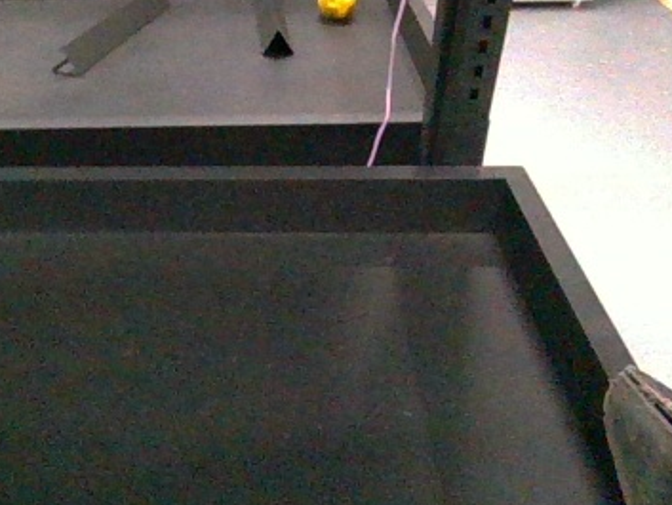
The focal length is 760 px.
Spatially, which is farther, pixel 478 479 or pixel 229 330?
pixel 229 330

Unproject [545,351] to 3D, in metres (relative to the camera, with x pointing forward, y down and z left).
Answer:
(0.705, 0.087, -0.183)

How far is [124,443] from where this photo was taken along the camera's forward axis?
0.584 m

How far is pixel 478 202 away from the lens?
0.826 metres

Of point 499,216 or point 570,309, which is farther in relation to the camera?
point 499,216

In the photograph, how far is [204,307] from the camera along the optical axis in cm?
72.2

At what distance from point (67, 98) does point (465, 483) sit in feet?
2.579

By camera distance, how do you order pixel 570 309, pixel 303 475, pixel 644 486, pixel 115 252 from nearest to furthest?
pixel 644 486
pixel 303 475
pixel 570 309
pixel 115 252

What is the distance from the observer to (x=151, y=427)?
0.599 meters

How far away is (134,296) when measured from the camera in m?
0.727

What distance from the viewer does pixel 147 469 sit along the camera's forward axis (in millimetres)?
566

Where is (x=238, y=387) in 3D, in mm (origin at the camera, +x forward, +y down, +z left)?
(643, 114, 83)

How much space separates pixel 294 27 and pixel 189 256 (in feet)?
2.165

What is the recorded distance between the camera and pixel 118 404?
24.24 inches

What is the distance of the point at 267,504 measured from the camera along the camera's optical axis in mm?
553

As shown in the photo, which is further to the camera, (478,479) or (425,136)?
(425,136)

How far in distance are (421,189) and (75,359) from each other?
0.391 meters

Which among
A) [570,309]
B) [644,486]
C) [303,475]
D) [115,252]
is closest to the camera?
[644,486]

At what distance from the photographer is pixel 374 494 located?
0.568 meters

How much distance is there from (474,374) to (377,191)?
22.7cm

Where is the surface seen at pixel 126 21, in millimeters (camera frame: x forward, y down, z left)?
(1281, -405, 366)

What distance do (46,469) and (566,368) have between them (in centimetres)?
42.9

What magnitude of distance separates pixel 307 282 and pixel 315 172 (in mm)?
124
